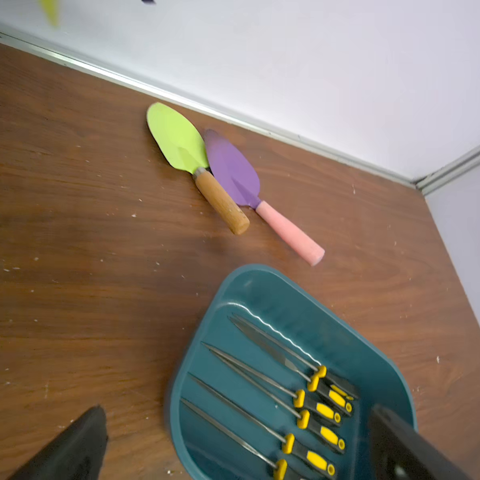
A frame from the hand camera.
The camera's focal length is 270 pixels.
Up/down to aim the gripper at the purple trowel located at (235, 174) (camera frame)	up
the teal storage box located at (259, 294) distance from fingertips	18.1 centimetres
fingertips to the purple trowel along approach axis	30.8 centimetres
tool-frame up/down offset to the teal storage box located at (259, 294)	down: 6.4 centimetres
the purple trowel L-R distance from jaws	right: 0.2 centimetres
